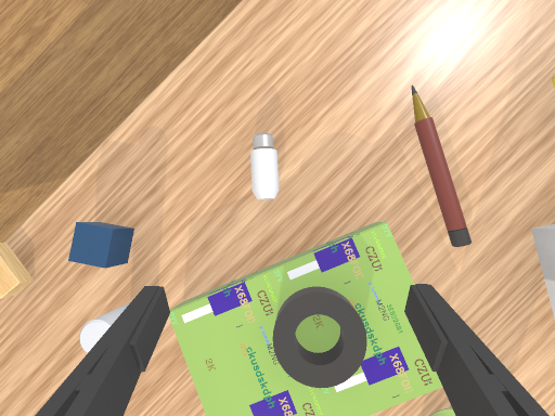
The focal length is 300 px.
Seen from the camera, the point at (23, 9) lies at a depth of 0.392 m.
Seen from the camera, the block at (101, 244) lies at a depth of 0.229 m.
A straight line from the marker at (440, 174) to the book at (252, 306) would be 0.172 m long.
